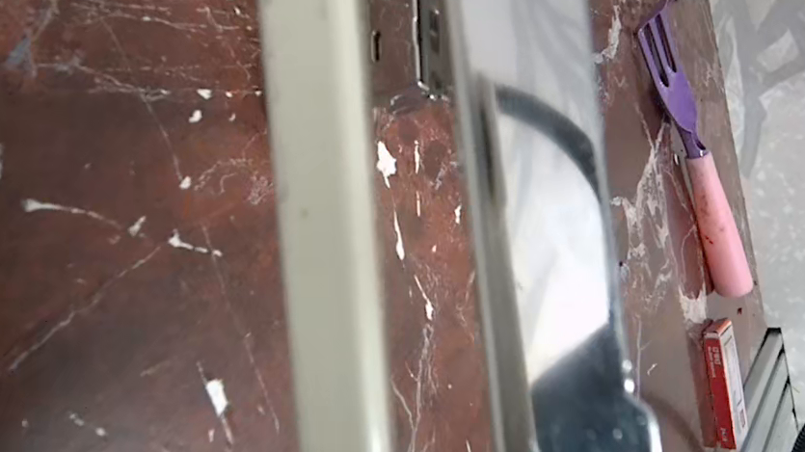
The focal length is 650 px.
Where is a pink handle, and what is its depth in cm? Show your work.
Location: (727, 265)
Opposite edges: (696, 157), (736, 297)
Size in the image = √((736 - 696)² + (297 - 157)²) = 146 px
Physical size ≈ 10.0 cm
Distance from the camera = focal length · physical size / size in the image = 650 · 10.0 / 146 = 44.5 cm
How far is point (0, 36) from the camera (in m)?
0.118
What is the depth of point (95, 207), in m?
0.128
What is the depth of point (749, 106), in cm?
64.1
